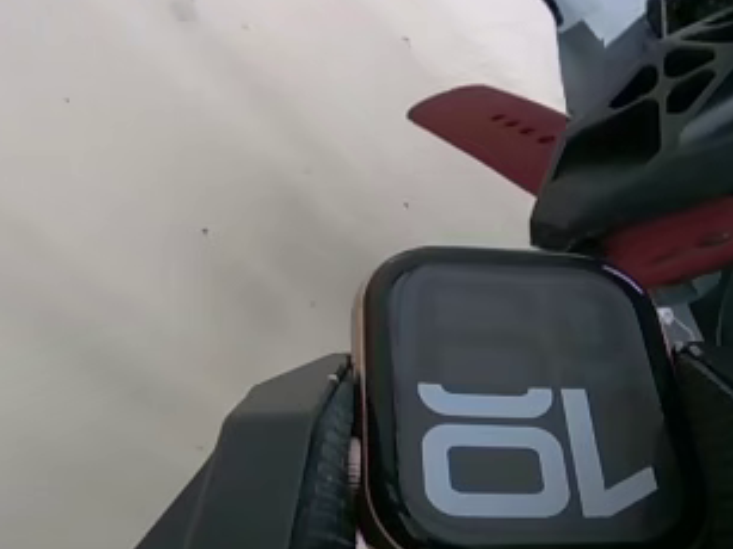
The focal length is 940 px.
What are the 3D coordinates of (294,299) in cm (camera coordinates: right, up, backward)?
(-1.8, -0.6, -23.1)

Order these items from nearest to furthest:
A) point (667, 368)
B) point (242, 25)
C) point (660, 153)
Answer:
point (667, 368) → point (660, 153) → point (242, 25)

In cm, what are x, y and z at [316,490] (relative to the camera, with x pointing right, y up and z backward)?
(-0.4, -1.7, -7.6)

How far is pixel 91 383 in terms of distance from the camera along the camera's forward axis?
16.9cm

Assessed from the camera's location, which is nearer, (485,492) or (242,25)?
(485,492)

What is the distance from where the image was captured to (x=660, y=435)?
0.307ft

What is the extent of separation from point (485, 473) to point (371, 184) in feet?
0.701

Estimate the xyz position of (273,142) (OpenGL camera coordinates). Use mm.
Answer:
(-26, 37, -267)

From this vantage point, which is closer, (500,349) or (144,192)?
(500,349)

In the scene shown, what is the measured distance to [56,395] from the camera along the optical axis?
6.38 inches

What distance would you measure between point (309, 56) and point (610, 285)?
8.85 inches

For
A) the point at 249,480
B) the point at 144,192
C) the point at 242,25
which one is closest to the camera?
the point at 249,480

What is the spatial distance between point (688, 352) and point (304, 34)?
9.75 inches

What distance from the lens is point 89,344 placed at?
174mm

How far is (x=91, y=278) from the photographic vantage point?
184 mm

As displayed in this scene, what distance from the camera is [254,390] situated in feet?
0.301

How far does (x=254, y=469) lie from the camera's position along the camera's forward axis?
0.076 meters

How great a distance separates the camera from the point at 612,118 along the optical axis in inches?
5.13

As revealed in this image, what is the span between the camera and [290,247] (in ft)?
0.799

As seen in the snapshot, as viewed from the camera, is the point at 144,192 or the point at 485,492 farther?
the point at 144,192

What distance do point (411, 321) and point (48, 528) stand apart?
3.02 inches

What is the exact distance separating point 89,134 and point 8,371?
6.8 cm

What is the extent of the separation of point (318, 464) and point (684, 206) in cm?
7.1
